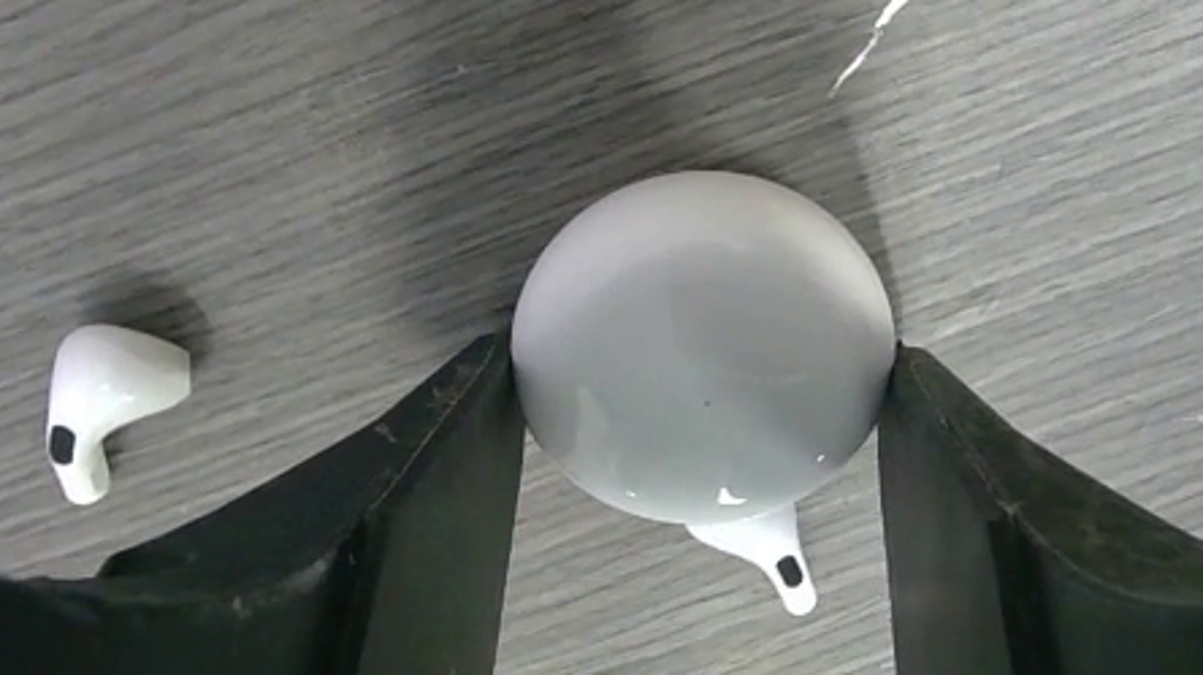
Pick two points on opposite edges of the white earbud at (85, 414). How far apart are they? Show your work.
True size ≈ 2.0 cm
Endpoints: (49, 458), (152, 336)
Size in the image = √((152 − 49)² + (458 − 336)²) = 160 px
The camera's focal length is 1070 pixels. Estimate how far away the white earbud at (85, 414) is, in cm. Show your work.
Distance from the camera = focal length × true size ÷ size in the image = 1070 × 2.0 ÷ 160 = 13.4 cm
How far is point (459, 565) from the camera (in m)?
0.115
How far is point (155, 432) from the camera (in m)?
0.151
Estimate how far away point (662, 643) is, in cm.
18.0
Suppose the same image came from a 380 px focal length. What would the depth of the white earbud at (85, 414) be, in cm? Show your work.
Distance from the camera = focal length × true size ÷ size in the image = 380 × 2.0 ÷ 160 = 4.8 cm
